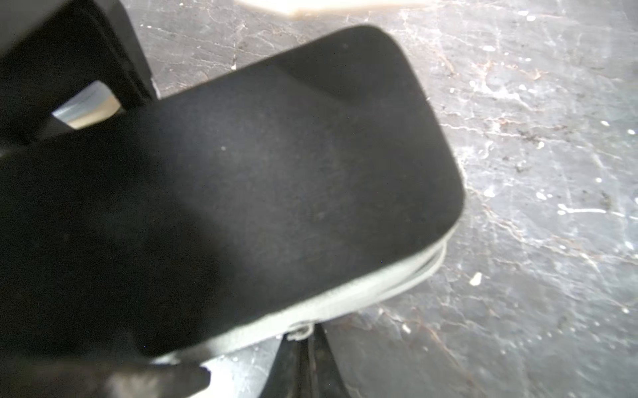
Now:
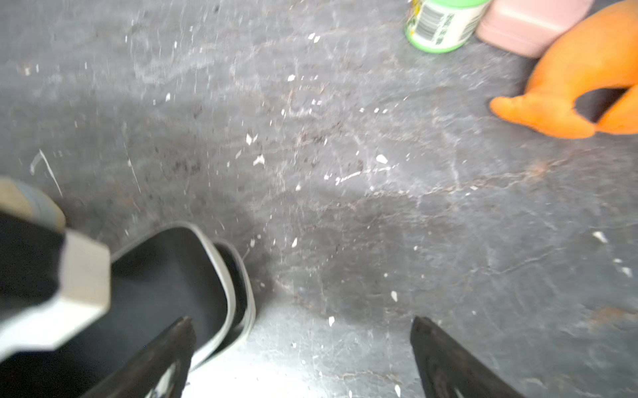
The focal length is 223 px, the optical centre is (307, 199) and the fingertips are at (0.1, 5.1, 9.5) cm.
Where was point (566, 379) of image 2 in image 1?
out of view
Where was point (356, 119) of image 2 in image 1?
[596, 133]
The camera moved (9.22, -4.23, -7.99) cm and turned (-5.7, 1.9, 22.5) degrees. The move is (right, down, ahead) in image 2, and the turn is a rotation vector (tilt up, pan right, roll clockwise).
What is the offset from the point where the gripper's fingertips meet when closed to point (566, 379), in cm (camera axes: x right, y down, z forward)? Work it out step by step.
Same point in image 1: out of view, so can't triangulate
Estimated depth ≈ 14.6 cm
Right of the camera ≈ 17.0 cm
Down from the camera ≈ 10.9 cm
From the fingertips = (right, down, depth) − fingertips = (17.0, 10.9, 14.6) − (0.1, 5.1, 9.5) = (16.9, 5.8, 5.1) cm
Between the fingers? no
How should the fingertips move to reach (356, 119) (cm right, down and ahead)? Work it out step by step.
Same point in image 1: (596, 133)
Lens distortion: small
With the camera's turn undone = (596, 133) rotated by (5.7, -1.9, -22.5) degrees = (542, 4)
Parallax in x = 542 − 356 = 186 px
Pixels from centre = 542 − 307 = 235 px
Depth = (focal length × move right − pixels from centre × move ahead) ÷ parallax = (223 × 9.22 − 235 × (-7.99)) ÷ 186 = (2056.06 − (-1877.65)) ÷ 186 = 3933.71 ÷ 186 = 21.1 cm
Right of the camera ≈ 4.7 cm
Down from the camera ≈ -7.1 cm
From the fingertips = (right, down, depth) − fingertips = (4.7, -7.1, 21.1) − (0.1, 5.1, 9.5) = (4.6, -12.2, 11.6) cm
Between the fingers? no
